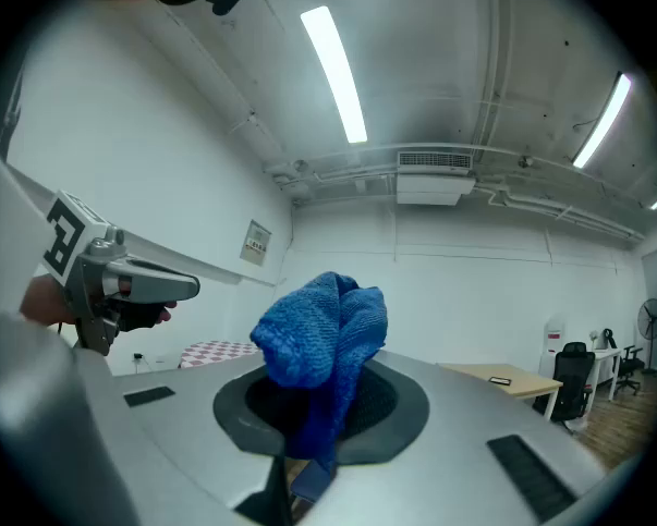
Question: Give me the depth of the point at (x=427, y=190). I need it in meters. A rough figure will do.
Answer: 1.8 m.

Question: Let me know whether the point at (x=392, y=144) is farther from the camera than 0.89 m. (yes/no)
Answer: Yes.

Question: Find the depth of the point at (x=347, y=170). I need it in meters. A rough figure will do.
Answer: 2.1 m.

